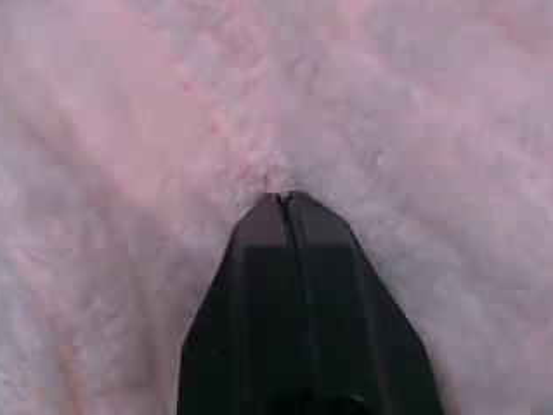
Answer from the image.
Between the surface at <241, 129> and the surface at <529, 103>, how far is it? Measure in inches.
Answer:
Best guess: 2.1 in.
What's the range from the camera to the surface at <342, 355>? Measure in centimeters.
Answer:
8.6 cm from the camera.
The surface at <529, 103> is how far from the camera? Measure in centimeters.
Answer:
Approximately 12.2 cm.
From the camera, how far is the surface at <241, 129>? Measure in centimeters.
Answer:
About 13.2 cm from the camera.
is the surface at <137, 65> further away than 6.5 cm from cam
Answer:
Yes
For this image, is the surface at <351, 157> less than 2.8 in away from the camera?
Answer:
No
